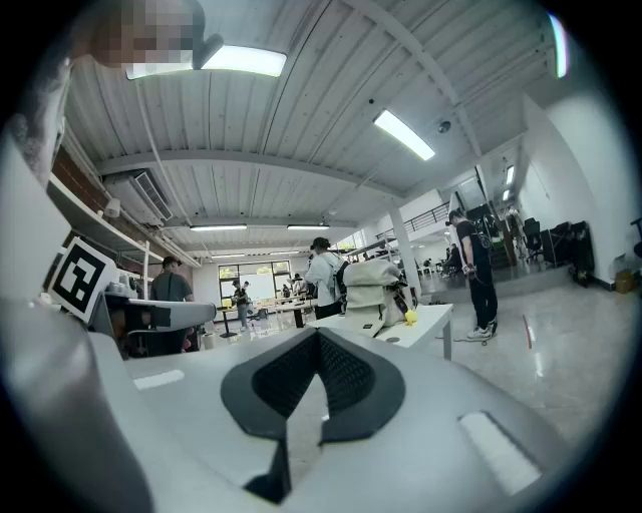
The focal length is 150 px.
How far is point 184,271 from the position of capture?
4.373 meters

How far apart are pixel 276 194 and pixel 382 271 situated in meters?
2.731

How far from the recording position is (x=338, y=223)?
4619mm

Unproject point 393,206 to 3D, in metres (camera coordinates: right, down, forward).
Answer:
(2.050, -1.295, 3.739)

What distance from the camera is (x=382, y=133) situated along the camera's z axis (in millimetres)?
1729

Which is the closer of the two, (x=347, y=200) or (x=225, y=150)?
(x=225, y=150)

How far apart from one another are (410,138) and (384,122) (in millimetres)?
477

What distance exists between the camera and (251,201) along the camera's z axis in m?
2.846

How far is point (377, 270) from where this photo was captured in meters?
0.719

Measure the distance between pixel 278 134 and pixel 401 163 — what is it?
7.528 ft

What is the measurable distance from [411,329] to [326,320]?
0.661m

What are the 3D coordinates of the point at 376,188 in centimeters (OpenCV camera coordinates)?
(123.2, -138.9, 291.3)

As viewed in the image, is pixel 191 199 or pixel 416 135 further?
pixel 191 199

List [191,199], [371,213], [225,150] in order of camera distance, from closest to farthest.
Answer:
[225,150]
[191,199]
[371,213]

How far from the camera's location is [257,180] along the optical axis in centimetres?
231.8

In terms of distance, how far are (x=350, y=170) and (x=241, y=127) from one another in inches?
74.97

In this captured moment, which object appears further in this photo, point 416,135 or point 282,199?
point 282,199

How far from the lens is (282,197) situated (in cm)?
296.6

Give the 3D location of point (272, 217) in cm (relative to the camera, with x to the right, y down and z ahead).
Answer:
(-117.5, -93.0, 367.6)

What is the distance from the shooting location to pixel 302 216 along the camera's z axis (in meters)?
4.018

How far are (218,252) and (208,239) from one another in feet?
2.236

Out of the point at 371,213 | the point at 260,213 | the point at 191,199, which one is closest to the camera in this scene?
the point at 191,199

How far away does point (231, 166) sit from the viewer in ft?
6.116
